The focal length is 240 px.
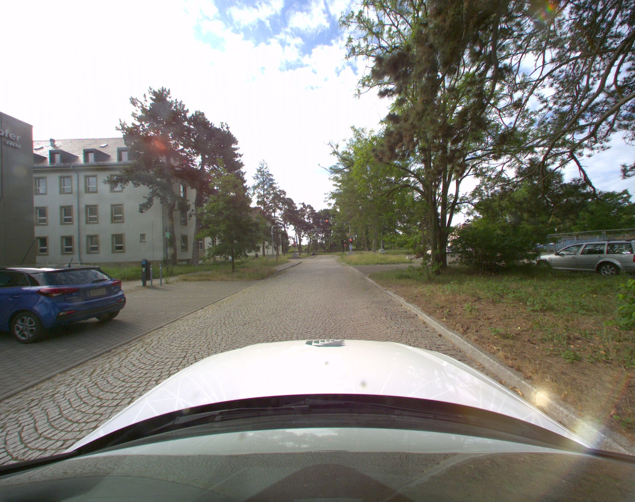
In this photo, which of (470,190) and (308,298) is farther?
(470,190)

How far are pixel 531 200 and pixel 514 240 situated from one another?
1.57 metres

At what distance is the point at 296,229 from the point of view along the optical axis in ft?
203

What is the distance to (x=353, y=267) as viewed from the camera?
2212 centimetres

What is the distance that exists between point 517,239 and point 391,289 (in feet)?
16.7

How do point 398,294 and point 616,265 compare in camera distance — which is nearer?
point 398,294

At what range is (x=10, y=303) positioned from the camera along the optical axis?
471 centimetres

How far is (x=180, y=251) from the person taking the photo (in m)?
30.7

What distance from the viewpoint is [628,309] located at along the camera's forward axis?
9.66 ft

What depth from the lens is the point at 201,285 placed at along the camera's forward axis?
12399 mm

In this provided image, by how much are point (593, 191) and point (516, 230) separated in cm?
248

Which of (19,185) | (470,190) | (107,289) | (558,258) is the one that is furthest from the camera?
(19,185)

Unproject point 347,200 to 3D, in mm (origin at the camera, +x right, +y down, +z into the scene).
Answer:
(1582, -3047, 14894)

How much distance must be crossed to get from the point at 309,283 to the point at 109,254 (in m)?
29.0

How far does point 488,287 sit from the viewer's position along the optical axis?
6087 millimetres

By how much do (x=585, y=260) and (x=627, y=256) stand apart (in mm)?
1271

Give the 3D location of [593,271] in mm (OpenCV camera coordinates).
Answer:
(10787, 848, 9433)

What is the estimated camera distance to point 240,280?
14.4 meters

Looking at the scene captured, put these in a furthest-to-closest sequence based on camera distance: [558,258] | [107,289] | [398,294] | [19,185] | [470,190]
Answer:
1. [19,185]
2. [470,190]
3. [558,258]
4. [398,294]
5. [107,289]

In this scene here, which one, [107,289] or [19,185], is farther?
[19,185]

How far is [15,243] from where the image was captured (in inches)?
569

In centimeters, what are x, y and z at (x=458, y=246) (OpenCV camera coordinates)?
(612, -15, 1063)

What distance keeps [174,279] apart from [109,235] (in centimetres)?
2004
